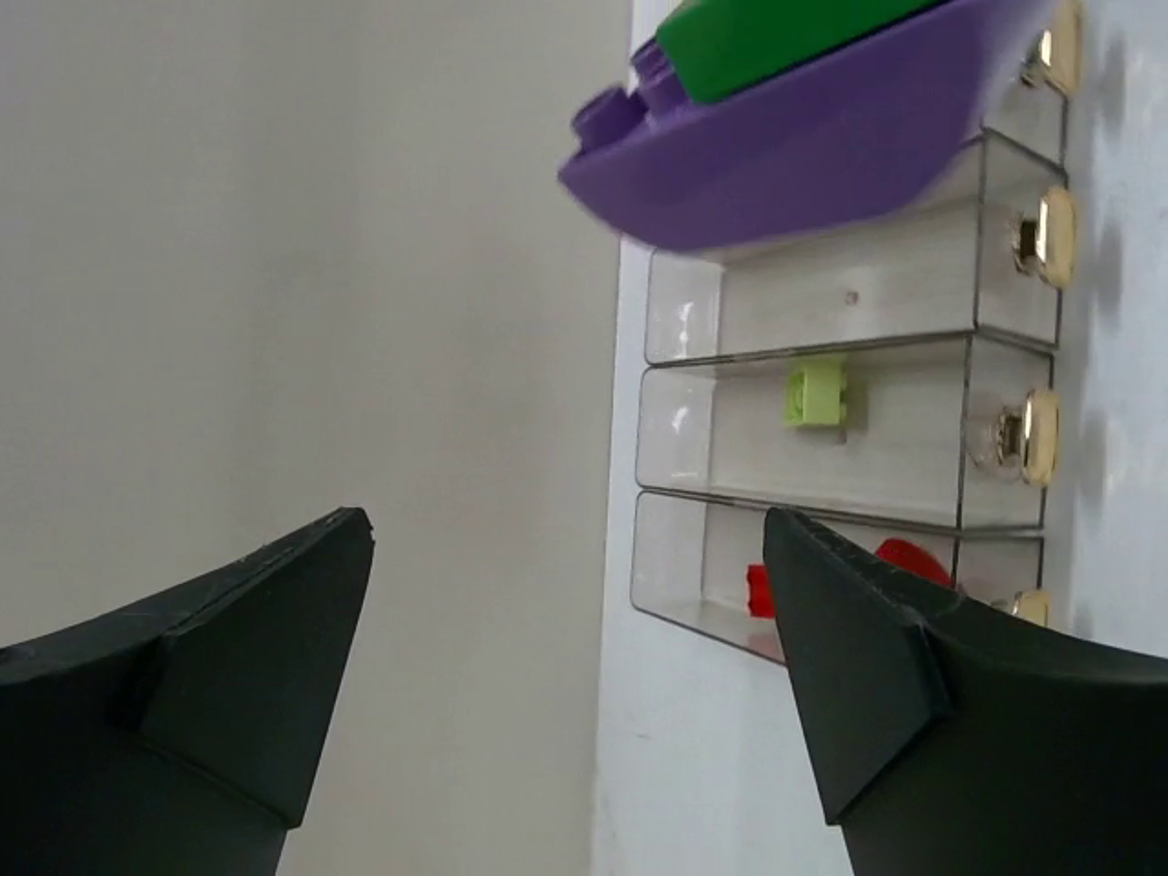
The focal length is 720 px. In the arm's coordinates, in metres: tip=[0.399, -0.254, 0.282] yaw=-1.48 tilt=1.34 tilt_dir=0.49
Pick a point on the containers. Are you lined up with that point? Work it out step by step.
Containers: at (860, 292)
Where the gripper would land if lowered vertically: (1140, 557)
Gap right in the image ≈ -0.110 m
Gap up in the image ≈ 0.154 m
Image right, in the arm's axes = (cos(yaw), sin(yaw)) = (cos(-1.48), sin(-1.48)) = (0.091, -0.996)
Image up, in the arm's axes = (-sin(yaw), cos(yaw)) = (0.996, 0.091)
Move = gap right × image right + gap up × image up = -0.110 × (0.091, -0.996) + 0.154 × (0.996, 0.091) = (0.143, 0.124) m
New position = tip + move = (0.399, -0.254) + (0.143, 0.124) = (0.542, -0.130) m
Length of the move = √(0.143² + 0.124²) = 0.189 m
Lined up (within 0.02 m)? 0.189 ≥ 0.02, so no
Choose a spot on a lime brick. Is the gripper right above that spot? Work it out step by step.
Lime brick: at (816, 393)
Where the gripper would land if lowered vertically: (1140, 557)
Gap right in the image ≈ -0.121 m
Gap up in the image ≈ 0.094 m
Image right, in the arm's axes = (cos(yaw), sin(yaw)) = (cos(-1.48), sin(-1.48)) = (0.091, -0.996)
Image up, in the arm's axes = (-sin(yaw), cos(yaw)) = (0.996, 0.091)
Move = gap right × image right + gap up × image up = -0.121 × (0.091, -0.996) + 0.094 × (0.996, 0.091) = (0.083, 0.129) m
New position = tip + move = (0.399, -0.254) + (0.083, 0.129) = (0.482, -0.125) m
Length of the move = √(0.083² + 0.129²) = 0.153 m
Lined up (within 0.02 m)? 0.153 ≥ 0.02, so no
